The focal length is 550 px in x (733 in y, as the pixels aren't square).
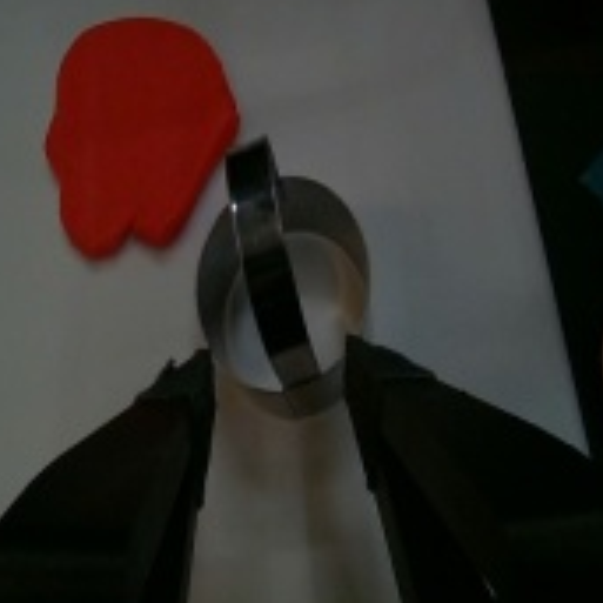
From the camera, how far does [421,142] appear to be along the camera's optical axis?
8.71 inches

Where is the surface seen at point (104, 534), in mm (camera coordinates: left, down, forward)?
(26, 23, 71)

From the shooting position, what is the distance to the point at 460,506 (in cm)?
8.5

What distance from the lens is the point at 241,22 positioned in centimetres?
25.0

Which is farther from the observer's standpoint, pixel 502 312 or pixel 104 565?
pixel 502 312

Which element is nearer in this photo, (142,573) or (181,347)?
(142,573)

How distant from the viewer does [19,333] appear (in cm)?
22.0

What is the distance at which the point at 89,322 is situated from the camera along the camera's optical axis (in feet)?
0.712

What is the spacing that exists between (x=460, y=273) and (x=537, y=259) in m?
0.027

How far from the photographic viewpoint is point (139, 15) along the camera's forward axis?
260mm

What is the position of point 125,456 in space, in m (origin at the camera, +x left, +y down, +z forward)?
(0.029, 0.019, 0.088)

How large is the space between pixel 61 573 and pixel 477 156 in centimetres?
19.0

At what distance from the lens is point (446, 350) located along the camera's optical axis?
0.197 m

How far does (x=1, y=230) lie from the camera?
23.6 cm

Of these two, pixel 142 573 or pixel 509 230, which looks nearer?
pixel 142 573

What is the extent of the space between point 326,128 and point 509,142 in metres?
0.070

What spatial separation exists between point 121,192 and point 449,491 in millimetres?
172

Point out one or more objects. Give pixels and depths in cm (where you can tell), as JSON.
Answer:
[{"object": "red dough", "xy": [146, 135], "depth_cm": 22.4}, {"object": "cutter", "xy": [290, 305]}]
